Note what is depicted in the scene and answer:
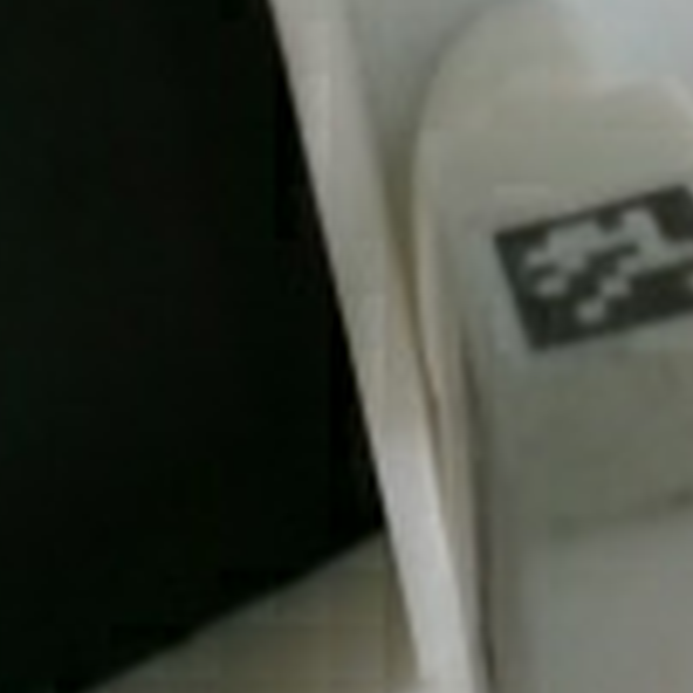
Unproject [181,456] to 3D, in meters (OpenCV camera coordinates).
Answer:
(-0.026, 0.010, 0.177)

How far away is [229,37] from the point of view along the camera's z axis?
16.3 cm

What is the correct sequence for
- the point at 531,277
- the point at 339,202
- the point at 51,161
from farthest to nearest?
the point at 51,161 → the point at 339,202 → the point at 531,277

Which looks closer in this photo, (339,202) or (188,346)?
(339,202)

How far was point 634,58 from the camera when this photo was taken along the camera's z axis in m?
0.161

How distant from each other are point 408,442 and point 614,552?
0.075m

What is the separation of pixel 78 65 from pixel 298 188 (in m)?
0.034

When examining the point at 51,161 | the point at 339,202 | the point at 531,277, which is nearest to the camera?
the point at 531,277

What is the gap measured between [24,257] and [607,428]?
11.4cm

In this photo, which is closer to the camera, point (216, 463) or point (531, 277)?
point (531, 277)

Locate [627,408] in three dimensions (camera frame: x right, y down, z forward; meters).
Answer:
(0.021, 0.003, 0.081)

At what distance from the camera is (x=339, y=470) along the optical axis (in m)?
0.177

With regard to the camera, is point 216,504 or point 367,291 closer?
point 367,291

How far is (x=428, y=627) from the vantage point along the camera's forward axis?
0.496 feet

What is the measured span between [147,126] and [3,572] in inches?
1.91

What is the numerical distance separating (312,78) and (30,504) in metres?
0.071

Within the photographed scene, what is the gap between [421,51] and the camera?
0.161 m

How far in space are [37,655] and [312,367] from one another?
0.053 metres

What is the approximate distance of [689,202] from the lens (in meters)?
0.100

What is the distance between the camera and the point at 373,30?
0.161 meters

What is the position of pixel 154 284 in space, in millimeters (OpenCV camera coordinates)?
(-29, -5, 171)

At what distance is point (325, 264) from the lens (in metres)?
0.170

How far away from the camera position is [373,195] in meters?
0.143
